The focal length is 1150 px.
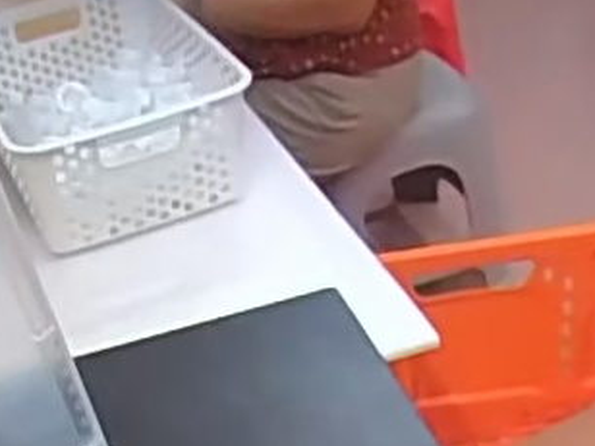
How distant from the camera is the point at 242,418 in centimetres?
41.1

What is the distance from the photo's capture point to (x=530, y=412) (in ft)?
4.702

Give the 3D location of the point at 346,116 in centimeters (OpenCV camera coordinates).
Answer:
(5.9, -12.9, 144.0)

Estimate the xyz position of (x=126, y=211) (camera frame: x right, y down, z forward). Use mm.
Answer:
(-143, -10, 962)

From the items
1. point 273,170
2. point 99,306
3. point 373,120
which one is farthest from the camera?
point 373,120

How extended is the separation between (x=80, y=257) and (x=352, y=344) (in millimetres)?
542

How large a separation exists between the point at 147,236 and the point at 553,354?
615mm

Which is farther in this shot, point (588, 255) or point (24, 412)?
point (588, 255)

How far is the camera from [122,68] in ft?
3.729

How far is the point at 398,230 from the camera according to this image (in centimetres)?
194.4

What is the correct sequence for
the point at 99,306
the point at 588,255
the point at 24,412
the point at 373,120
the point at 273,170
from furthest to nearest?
the point at 373,120
the point at 588,255
the point at 273,170
the point at 99,306
the point at 24,412

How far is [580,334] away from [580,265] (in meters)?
0.108

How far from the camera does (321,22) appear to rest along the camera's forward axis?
1.358m

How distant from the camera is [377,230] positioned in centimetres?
192.2

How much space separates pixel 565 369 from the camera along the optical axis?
1.410 m

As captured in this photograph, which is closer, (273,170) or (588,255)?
(273,170)

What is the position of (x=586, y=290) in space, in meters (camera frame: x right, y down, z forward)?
(0.318, 0.076, 1.339)

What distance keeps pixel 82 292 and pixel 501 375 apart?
0.653m

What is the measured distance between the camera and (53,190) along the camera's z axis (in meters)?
0.918

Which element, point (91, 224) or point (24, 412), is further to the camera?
point (91, 224)

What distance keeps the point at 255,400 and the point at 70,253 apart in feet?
1.880

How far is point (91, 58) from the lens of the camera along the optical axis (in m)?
1.239

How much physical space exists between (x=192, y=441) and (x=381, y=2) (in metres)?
1.117
